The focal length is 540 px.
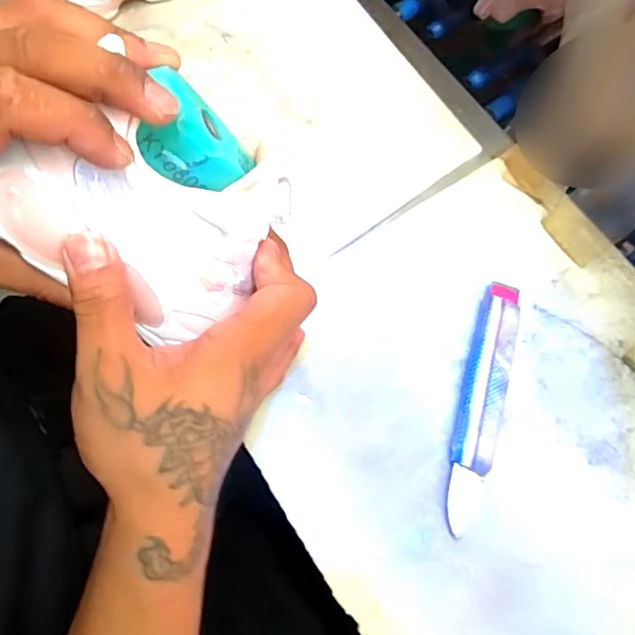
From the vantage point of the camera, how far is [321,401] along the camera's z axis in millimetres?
364

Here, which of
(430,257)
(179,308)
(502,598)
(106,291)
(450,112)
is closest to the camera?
(106,291)

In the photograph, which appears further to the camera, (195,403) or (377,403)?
(377,403)

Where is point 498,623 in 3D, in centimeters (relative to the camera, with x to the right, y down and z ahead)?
(10.9, 18.3, 32.2)

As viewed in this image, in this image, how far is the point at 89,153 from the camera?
200mm

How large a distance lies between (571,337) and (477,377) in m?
0.078

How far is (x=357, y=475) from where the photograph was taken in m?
0.349

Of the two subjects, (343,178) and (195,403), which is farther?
(343,178)

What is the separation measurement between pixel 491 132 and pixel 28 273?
348 mm

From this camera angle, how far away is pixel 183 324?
280 millimetres

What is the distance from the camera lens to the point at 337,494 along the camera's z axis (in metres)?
0.345

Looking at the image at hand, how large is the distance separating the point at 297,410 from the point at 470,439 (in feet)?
0.371

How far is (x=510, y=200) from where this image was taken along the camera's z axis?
404 mm

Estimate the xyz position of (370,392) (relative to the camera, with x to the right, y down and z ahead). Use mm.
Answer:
(36, 50, 362)

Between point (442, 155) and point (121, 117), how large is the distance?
0.277m

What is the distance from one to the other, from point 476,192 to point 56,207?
29.7cm

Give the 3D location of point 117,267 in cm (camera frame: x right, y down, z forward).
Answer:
(-8.6, -2.1, 23.3)

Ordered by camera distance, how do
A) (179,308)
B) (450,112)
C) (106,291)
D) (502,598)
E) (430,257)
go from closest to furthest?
(106,291)
(179,308)
(502,598)
(430,257)
(450,112)

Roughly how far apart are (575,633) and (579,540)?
52 mm

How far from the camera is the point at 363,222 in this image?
1.331 ft

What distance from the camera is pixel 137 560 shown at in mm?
230

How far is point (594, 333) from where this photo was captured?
372mm
